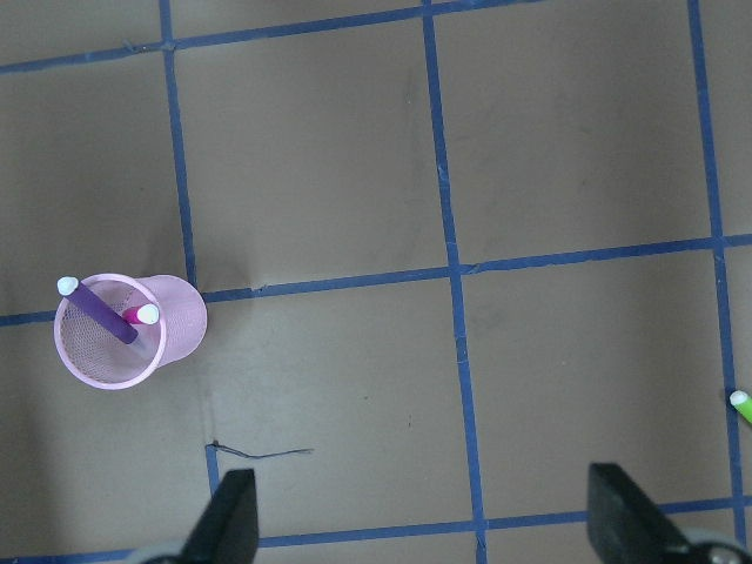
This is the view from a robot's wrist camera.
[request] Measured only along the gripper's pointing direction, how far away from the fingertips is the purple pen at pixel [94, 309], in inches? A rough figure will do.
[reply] 10in
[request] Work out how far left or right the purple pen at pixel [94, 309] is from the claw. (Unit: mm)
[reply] left by 230mm
